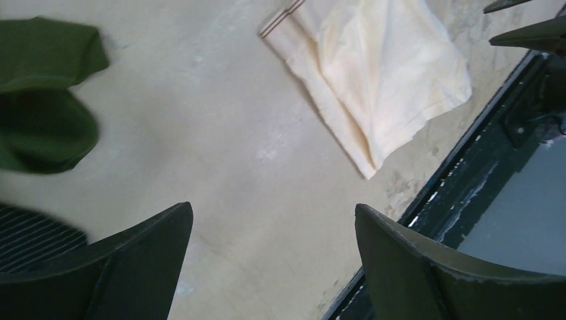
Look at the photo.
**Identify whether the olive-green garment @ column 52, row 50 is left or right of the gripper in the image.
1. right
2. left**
2

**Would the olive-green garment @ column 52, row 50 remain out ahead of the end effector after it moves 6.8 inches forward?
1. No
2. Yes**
1

